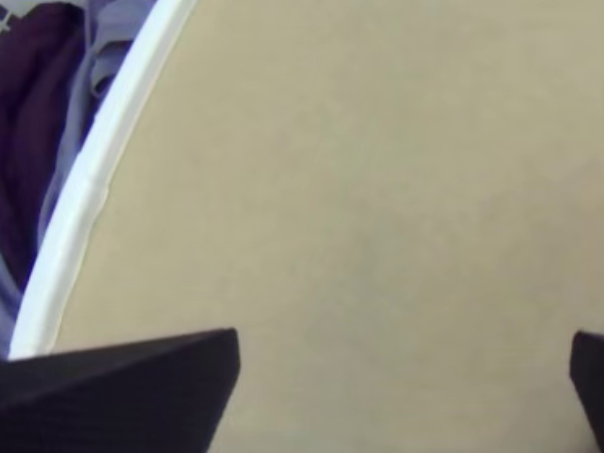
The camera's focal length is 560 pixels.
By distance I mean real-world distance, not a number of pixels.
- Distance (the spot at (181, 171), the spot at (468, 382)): 18.7 centimeters
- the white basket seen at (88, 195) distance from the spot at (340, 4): 17.9 centimeters
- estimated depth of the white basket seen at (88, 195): 30.5 centimeters
